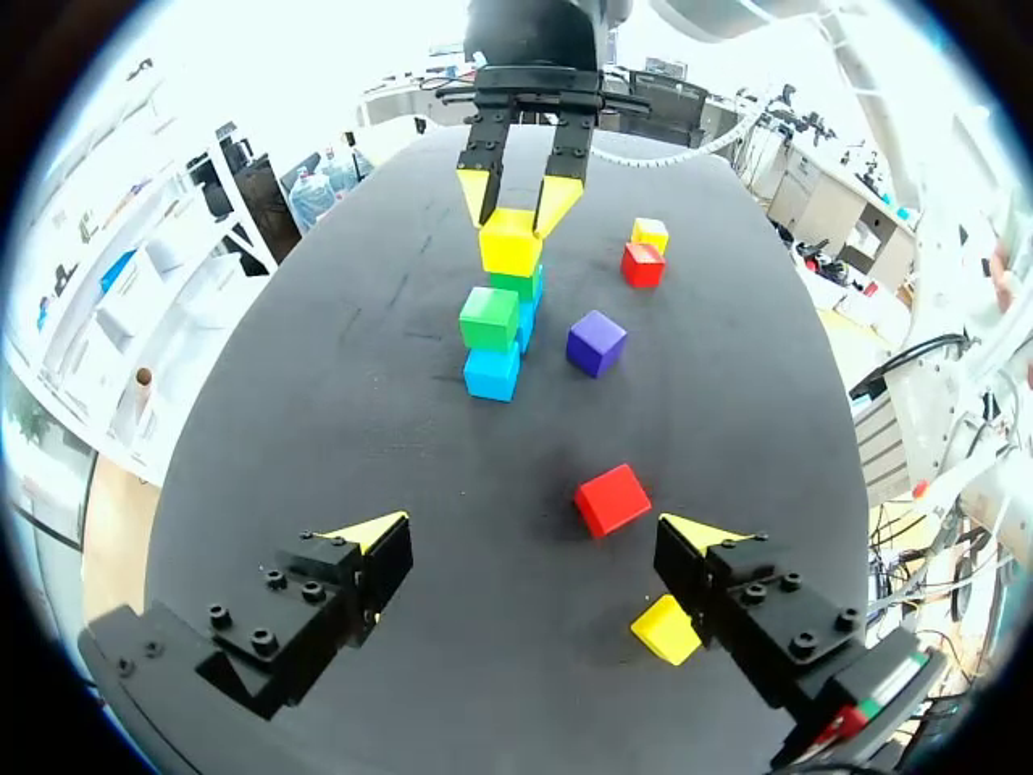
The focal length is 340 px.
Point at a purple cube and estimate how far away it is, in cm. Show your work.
Pixel: (598, 338)
Opposite edges: (578, 365), (610, 320)
Apparent size = √((610 - 578)² + (365 - 320)²) = 55 px
Real size ≈ 3.9 cm
Depth = focal length × real size / apparent size = 340 × 3.9 / 55 = 24.1 cm
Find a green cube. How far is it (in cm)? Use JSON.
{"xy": [489, 318], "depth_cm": 19.8}
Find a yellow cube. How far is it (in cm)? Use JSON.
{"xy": [510, 249], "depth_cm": 18.2}
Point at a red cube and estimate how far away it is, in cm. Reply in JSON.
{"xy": [607, 501], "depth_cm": 17.3}
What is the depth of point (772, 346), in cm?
26.7
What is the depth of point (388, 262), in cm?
32.0
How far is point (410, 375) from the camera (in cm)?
24.8
